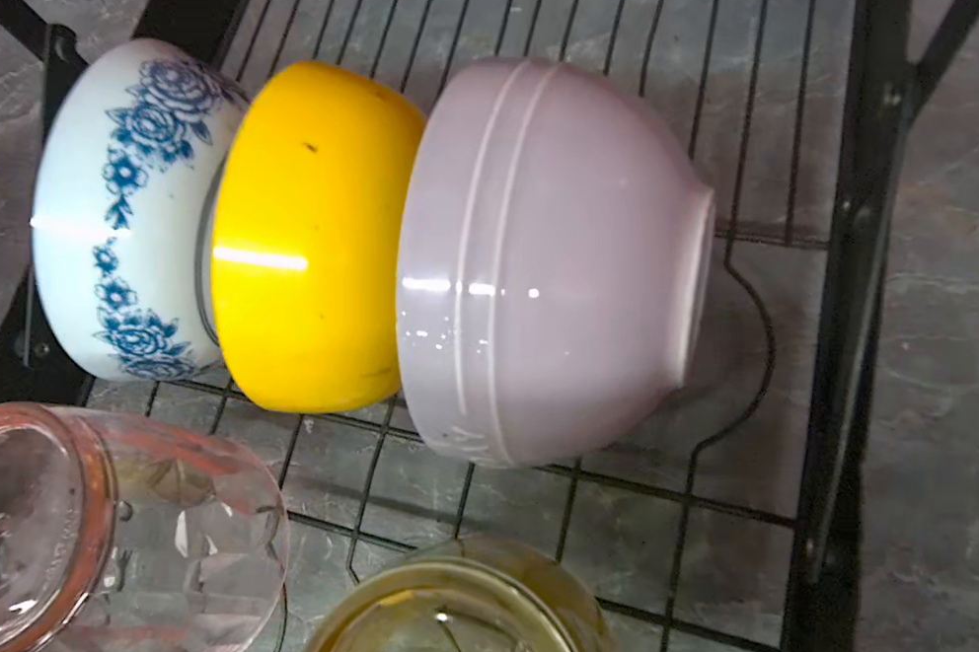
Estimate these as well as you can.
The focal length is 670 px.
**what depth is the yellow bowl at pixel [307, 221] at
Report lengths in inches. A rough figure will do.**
around 7 inches

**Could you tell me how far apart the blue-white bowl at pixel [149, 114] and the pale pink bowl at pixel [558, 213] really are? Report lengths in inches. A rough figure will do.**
around 5 inches

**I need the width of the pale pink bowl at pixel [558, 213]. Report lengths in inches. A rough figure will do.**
around 3 inches

